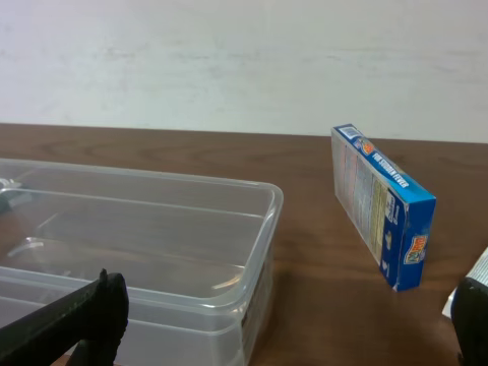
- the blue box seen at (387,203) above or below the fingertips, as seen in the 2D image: Above.
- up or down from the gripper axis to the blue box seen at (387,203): Down.
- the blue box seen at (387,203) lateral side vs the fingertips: Right.
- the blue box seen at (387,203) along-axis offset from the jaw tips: 0.177 m.
